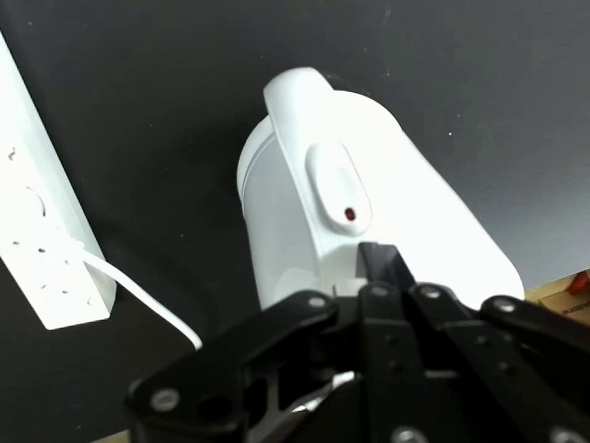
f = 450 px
Query: How far is point <97, 381> away from the counter near <530, 117> (centimeters)?
Result: about 45.9 cm
Query: How far are point <470, 43> and point <7, 146> from each other (centimeters)?
Result: about 31.0 cm
Query: How much is the distance from point <496, 141> to point <481, 160> (centimeters)?
Result: about 1.9 cm
Query: Is the counter near <530, 117> farther from the camera than point <7, 146>, or is it the other way around?
Result: the counter near <530, 117>
